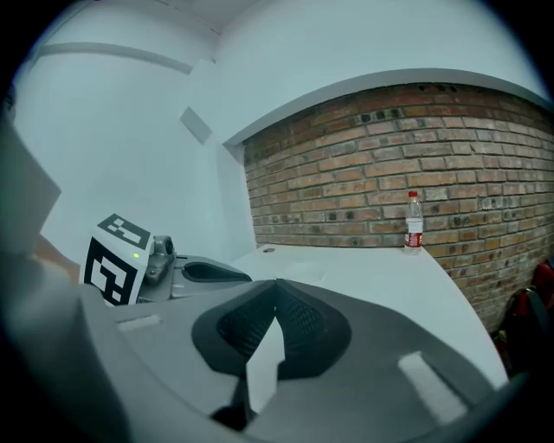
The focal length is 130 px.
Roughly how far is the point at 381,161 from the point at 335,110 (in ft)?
1.006

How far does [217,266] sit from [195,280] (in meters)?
0.048

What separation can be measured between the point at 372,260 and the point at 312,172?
44.4 centimetres

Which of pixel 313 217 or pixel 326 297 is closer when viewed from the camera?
pixel 326 297

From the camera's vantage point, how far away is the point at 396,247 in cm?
41.3

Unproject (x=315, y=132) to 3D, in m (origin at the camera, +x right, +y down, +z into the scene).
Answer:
(0.181, -0.409, 0.533)

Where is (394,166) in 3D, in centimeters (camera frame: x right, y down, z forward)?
(45.2, -20.6, 38.2)

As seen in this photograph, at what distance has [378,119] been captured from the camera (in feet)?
1.216

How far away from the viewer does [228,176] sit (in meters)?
0.733

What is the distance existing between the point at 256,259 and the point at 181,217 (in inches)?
18.91

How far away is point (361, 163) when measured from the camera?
17.91 inches

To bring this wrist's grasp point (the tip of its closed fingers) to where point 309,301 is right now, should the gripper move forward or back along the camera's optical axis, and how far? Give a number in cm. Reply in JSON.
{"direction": "back", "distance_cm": 3.6}

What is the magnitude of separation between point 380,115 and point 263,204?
731mm

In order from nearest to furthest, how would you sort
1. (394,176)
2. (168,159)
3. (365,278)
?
1. (365,278)
2. (394,176)
3. (168,159)

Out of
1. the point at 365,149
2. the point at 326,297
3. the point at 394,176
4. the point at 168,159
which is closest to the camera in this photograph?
the point at 326,297

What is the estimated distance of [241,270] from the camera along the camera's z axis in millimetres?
510

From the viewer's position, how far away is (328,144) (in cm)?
51.4

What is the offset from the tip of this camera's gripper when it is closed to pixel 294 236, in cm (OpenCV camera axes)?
(10.1, 3.7, 57.9)

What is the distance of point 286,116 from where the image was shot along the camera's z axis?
536 mm

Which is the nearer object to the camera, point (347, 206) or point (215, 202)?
point (347, 206)

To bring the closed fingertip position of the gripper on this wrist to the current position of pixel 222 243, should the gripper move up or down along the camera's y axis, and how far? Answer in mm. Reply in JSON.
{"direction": "down", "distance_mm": 90}

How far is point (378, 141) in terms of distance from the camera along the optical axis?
39.6 centimetres

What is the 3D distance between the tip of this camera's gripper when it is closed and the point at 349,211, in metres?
0.524

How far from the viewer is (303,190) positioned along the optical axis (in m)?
0.620

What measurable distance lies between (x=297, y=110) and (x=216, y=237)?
2.680ft

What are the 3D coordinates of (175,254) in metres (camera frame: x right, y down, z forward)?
(-0.140, 0.048, 0.150)
